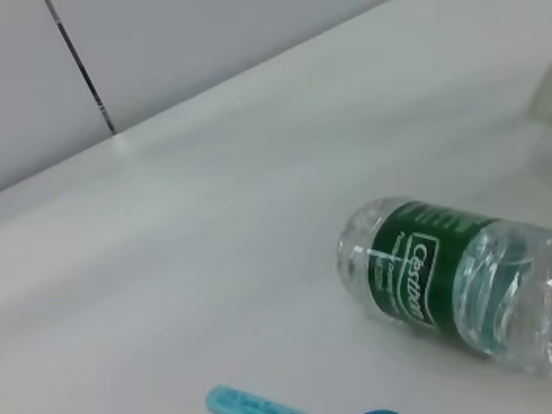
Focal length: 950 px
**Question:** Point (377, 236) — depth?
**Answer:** Roughly 464 millimeters.

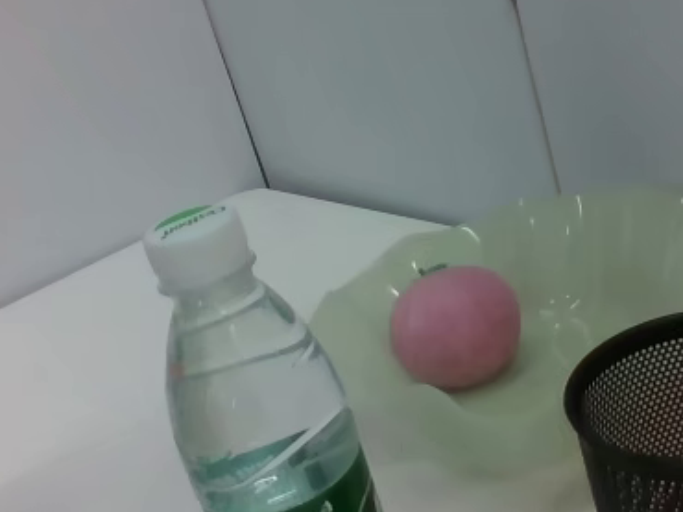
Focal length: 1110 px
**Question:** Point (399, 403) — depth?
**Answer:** Roughly 492 millimeters.

